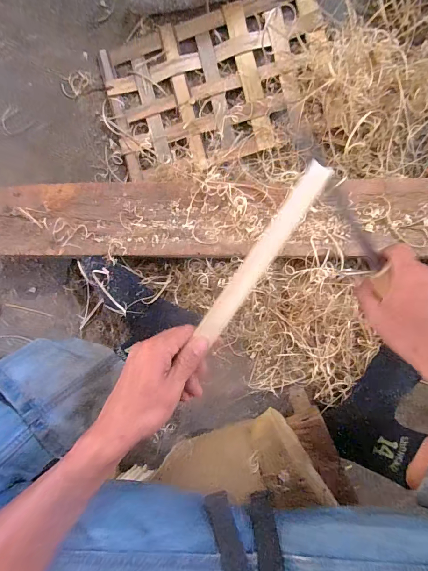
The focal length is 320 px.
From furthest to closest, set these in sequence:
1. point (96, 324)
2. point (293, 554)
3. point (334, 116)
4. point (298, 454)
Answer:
point (96, 324) → point (334, 116) → point (298, 454) → point (293, 554)

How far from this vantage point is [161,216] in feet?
1.625

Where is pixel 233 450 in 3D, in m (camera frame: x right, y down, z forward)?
(0.027, 0.223, 0.422)

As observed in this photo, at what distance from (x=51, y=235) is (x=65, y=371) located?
226mm

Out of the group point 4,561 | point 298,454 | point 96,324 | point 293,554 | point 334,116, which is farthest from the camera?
point 96,324

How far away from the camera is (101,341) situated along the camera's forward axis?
568 mm

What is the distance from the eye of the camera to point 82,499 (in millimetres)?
263

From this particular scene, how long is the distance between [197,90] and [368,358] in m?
0.503

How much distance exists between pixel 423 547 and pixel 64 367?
410 millimetres

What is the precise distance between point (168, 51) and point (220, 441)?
0.596m

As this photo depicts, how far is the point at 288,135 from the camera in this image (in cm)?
49.5

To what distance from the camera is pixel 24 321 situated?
58.1cm

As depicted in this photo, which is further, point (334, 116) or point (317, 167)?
point (334, 116)

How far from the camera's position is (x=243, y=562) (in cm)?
30.0

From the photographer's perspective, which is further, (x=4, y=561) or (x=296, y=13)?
(x=296, y=13)

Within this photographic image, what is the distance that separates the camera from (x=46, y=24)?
1.778 ft

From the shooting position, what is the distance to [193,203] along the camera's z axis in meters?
0.486

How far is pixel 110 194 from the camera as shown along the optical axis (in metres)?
0.495

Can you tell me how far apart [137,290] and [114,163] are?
22.1cm

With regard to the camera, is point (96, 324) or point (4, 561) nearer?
point (4, 561)

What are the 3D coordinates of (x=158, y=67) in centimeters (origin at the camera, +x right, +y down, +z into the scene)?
(-8.7, -34.6, 52.3)

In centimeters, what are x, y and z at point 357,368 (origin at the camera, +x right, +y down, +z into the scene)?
(23.2, 13.4, 50.3)

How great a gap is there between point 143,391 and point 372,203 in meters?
0.403
